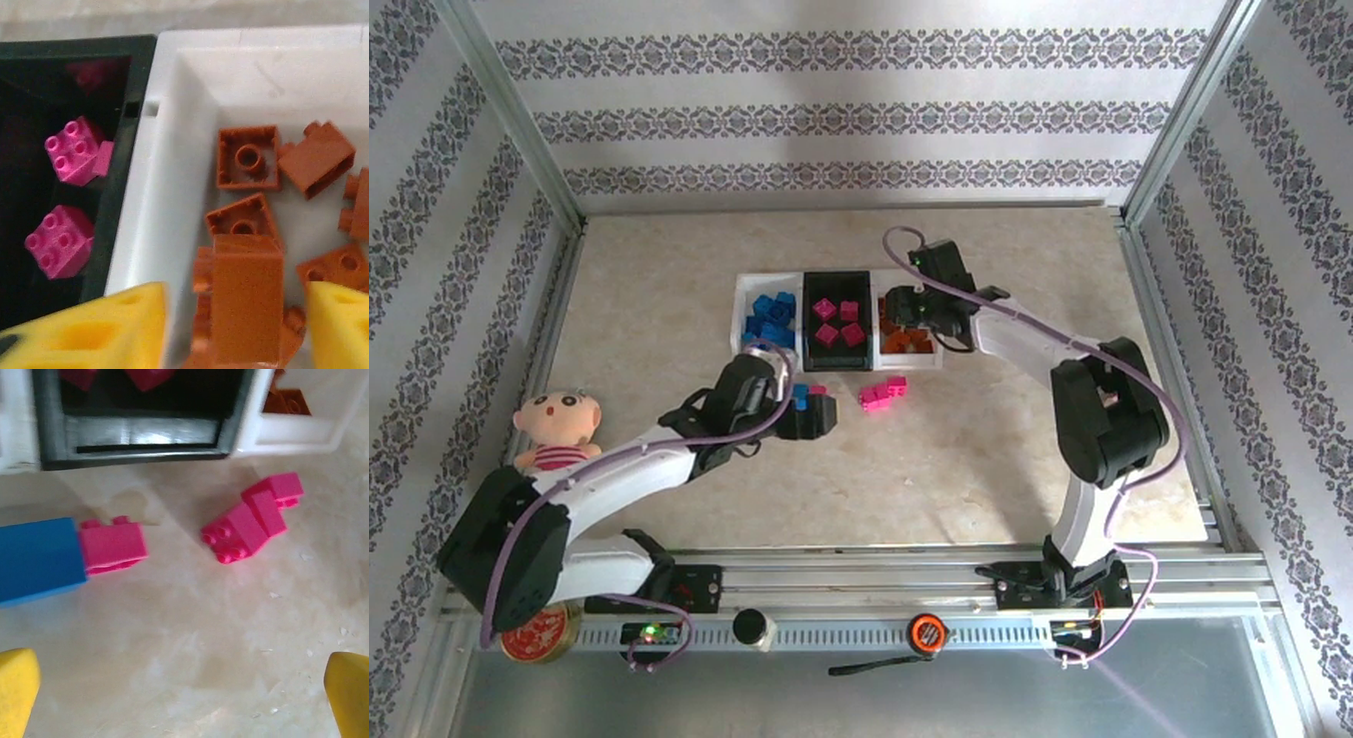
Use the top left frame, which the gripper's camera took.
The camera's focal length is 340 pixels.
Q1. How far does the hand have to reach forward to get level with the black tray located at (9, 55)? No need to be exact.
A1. Approximately 11cm

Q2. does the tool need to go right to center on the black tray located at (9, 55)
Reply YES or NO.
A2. NO

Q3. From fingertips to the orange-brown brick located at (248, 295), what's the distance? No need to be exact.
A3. Approximately 1cm

